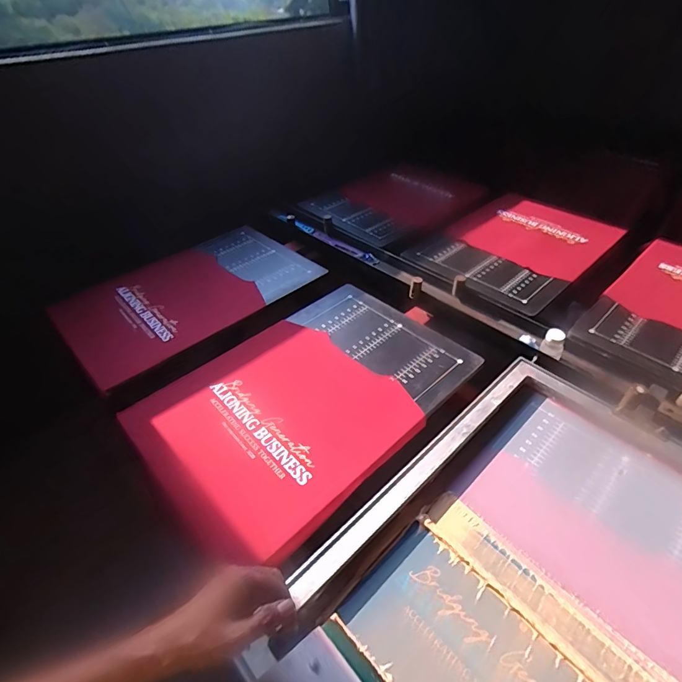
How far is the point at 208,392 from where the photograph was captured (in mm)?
774

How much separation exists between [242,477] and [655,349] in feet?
2.71

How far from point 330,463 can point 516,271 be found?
0.71 m

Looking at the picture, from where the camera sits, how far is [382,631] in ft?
1.63

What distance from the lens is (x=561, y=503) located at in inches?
24.00

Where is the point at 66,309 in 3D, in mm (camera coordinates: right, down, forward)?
(-620, -71, 919)

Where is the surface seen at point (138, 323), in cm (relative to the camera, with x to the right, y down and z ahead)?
(-46.1, -4.0, 92.8)

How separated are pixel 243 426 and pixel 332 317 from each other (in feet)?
1.09

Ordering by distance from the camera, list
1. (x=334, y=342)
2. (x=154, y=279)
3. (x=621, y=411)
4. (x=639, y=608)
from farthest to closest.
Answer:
(x=154, y=279) > (x=334, y=342) > (x=621, y=411) > (x=639, y=608)

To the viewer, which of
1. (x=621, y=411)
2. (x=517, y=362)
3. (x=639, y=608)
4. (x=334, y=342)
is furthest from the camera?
(x=334, y=342)

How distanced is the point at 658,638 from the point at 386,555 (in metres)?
0.33

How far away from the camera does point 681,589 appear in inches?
20.46

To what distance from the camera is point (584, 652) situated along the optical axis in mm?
472

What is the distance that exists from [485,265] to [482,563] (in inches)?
29.36

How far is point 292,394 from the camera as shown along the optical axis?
2.520 ft

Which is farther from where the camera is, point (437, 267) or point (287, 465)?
point (437, 267)

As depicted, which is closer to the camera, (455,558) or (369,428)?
(455,558)

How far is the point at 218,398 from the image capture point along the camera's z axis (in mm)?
769

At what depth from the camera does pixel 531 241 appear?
1155 mm

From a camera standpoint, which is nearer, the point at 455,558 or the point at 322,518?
the point at 455,558

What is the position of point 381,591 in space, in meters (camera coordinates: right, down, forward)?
(0.052, 0.324, 0.526)

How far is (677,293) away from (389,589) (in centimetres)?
95.0

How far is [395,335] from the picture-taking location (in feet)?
2.92
